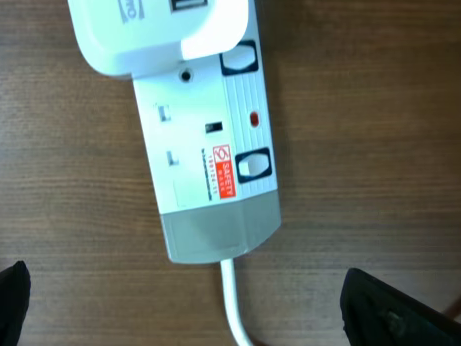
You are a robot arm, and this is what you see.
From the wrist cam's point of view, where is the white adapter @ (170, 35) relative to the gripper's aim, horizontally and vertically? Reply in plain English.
0.6 centimeters left and 6.5 centimeters up, roughly.
